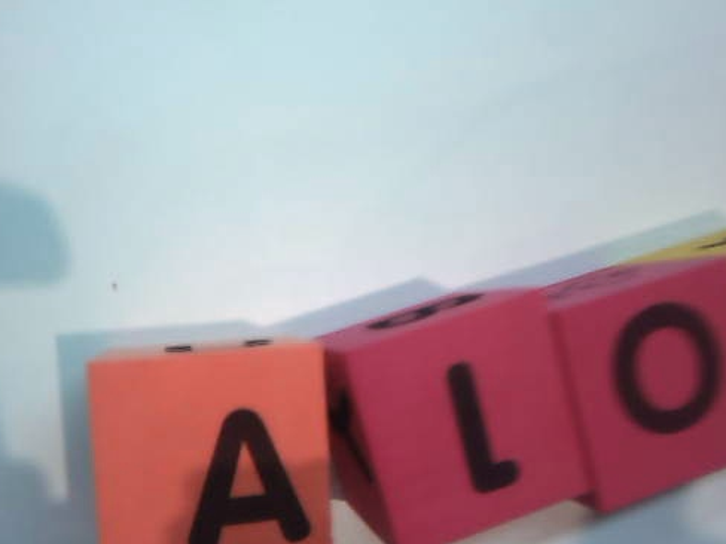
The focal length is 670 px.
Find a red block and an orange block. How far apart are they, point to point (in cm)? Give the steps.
Red block: at (453, 433), depth ≈ 15.8 cm
Orange block: at (211, 433), depth ≈ 14.9 cm
Difference across the image ≈ 5.5 cm
Depth difference = 15.8 - 14.9 = 0.9 cm
Distance = √(difference across the image² + depth difference²) = √(5.5² + 0.9²) = 5.6 cm
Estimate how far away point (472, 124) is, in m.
0.21
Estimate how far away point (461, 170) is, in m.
0.21
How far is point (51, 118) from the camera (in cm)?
19.0
